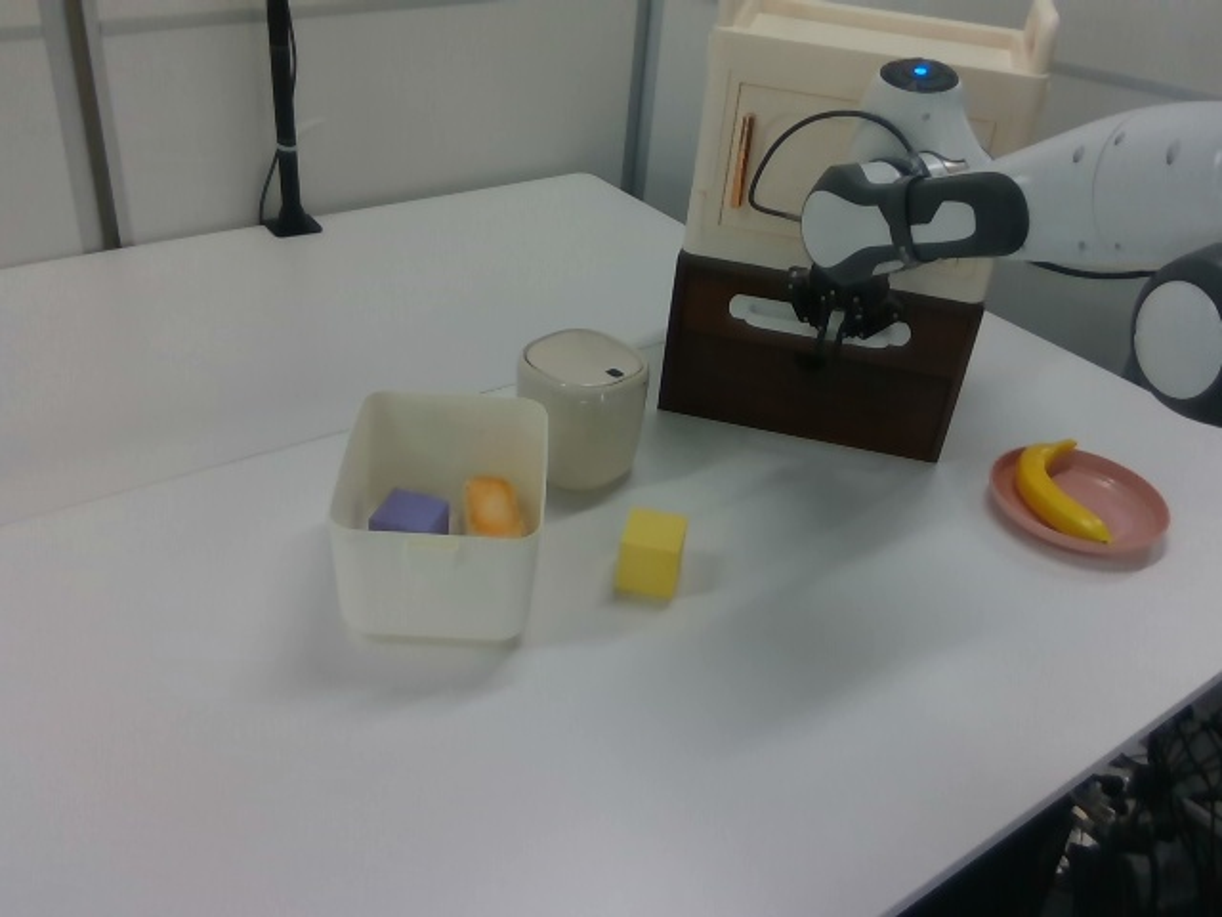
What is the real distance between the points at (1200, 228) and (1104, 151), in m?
0.094
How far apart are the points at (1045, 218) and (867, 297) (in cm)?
40.7
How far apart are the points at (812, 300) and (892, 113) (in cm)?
28.7
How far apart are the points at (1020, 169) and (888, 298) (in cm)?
40.1
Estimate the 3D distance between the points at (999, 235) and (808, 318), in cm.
43.8
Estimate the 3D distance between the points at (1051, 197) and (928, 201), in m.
0.099
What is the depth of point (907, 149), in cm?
102.8
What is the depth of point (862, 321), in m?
1.258
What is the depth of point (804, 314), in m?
1.259
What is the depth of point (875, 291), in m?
1.204
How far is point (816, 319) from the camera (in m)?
1.267
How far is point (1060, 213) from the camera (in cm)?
79.8
